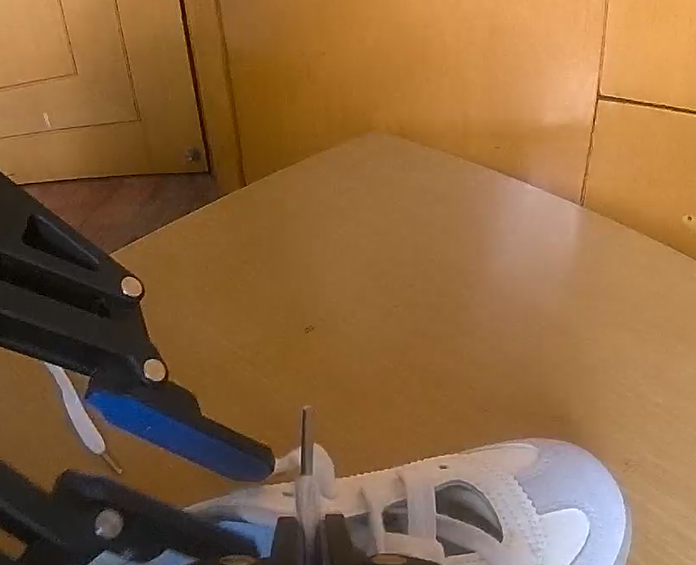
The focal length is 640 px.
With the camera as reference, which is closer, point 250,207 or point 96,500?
point 96,500

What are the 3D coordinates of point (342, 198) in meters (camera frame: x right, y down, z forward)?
(-0.004, -0.071, 0.536)

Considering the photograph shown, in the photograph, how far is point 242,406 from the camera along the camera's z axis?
1.149ft

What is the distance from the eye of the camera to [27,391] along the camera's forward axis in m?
0.365

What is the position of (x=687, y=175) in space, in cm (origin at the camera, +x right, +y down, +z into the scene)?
(33.5, -12.1, 57.2)

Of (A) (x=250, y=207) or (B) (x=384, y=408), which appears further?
(A) (x=250, y=207)

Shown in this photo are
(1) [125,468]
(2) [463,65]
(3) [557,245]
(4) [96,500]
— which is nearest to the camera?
(4) [96,500]

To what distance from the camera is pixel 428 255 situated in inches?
18.24

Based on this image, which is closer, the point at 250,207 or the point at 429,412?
the point at 429,412

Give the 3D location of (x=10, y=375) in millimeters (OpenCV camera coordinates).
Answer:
(-223, 53, 380)

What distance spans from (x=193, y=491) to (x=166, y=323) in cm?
14.4

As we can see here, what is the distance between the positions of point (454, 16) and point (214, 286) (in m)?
0.378

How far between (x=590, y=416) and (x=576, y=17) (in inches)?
15.07

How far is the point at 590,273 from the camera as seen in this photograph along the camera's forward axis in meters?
0.442

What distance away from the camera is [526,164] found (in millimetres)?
653

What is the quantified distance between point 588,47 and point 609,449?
1.283 ft

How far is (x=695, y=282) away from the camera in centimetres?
43.4

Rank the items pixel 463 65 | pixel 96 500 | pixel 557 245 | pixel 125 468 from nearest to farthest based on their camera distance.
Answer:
pixel 96 500 < pixel 125 468 < pixel 557 245 < pixel 463 65

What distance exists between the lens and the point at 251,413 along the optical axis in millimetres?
346

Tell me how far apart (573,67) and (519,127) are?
0.095 metres

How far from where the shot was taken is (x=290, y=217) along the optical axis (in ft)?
1.689

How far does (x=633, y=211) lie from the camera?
0.606 meters

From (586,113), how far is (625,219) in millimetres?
116
